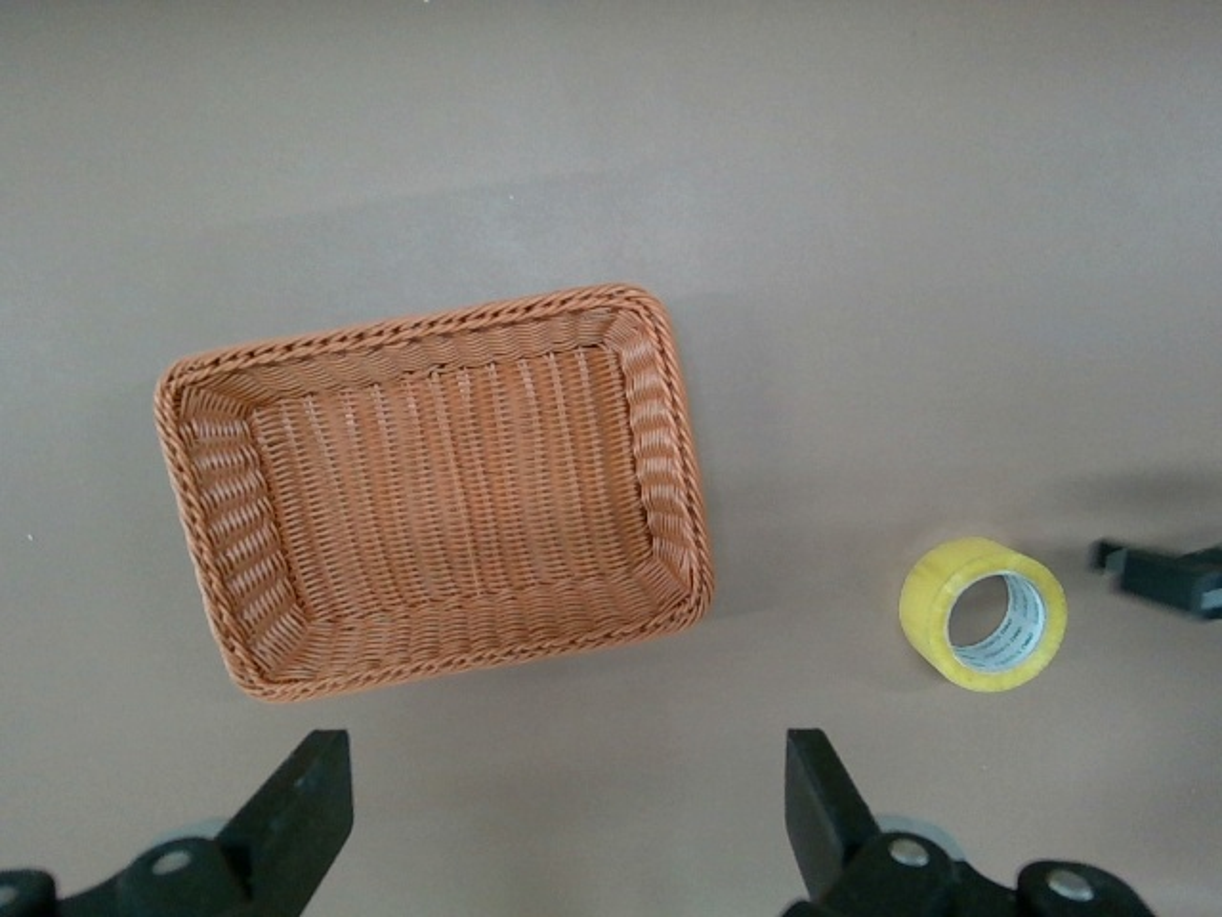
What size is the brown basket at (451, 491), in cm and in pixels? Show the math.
Actual size ≈ 33.9 cm
Edge pixels: (188, 536), (692, 450)
Size in the image = √((692 - 188)² + (536 - 450)²) = 511 px
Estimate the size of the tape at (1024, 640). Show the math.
Actual size ≈ 12.0 cm
Edge pixels: (906, 577), (1055, 652)
Size in the image = √((1055 - 906)² + (652 - 577)²) = 167 px
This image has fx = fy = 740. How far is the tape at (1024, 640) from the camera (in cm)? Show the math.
Depth = focal length · actual size / size in the image = 740 · 12.0 / 167 = 53.2 cm
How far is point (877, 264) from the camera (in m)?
0.55
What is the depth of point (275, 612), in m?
0.54
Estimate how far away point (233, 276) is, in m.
0.52
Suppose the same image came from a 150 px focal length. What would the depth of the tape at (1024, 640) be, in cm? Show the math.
Depth = focal length · actual size / size in the image = 150 · 12.0 / 167 = 10.8 cm
